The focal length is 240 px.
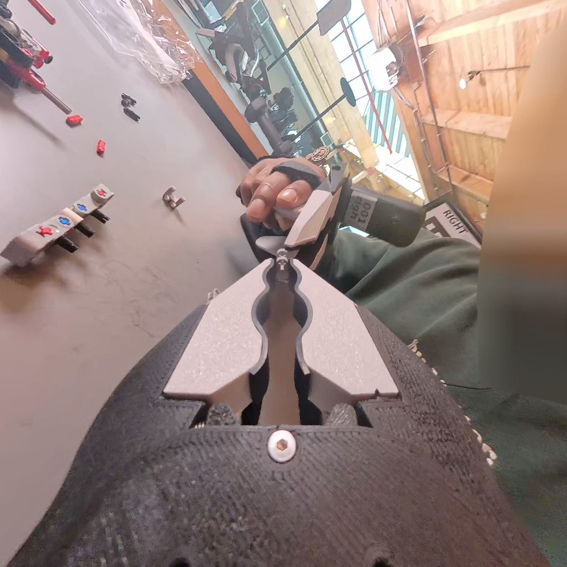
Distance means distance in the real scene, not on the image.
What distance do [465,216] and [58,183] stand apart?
2.940ft

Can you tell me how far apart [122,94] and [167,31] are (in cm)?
32.0

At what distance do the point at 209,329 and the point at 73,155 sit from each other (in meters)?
0.180

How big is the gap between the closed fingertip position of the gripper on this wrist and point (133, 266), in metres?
0.101

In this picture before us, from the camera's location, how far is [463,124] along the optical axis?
3725 millimetres

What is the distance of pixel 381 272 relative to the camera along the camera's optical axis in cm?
38.8

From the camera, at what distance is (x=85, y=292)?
12.5 cm

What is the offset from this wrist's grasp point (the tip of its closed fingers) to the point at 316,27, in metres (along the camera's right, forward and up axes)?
(0.630, 4.357, 4.837)

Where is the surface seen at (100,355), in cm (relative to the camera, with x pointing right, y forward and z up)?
(-8.9, 11.6, -3.5)

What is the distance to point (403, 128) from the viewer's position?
4724 mm

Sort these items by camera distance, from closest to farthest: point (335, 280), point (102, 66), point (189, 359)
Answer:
point (189, 359), point (102, 66), point (335, 280)

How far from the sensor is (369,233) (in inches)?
10.81

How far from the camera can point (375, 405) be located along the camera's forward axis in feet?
0.203

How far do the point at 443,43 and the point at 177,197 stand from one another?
17.452 feet

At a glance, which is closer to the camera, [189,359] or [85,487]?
[85,487]

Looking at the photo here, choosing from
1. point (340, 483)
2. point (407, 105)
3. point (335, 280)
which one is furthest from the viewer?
point (407, 105)

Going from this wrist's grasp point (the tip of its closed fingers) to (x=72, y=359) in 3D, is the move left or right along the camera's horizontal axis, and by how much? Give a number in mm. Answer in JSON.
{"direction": "left", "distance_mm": 93}

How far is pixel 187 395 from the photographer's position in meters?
0.064

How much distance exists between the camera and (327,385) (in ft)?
0.220

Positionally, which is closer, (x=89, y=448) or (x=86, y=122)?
(x=89, y=448)

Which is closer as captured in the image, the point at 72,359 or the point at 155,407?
the point at 155,407

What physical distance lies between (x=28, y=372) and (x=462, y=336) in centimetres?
35.5

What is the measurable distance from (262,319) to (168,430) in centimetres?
5.6

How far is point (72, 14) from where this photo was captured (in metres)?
0.269

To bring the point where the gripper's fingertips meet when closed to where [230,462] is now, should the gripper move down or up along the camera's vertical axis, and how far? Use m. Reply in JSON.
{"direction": "down", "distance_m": 0.050}

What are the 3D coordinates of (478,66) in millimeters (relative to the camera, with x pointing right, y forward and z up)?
(2644, 3220, 2936)

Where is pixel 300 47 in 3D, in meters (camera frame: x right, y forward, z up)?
(0.324, 4.458, 4.424)
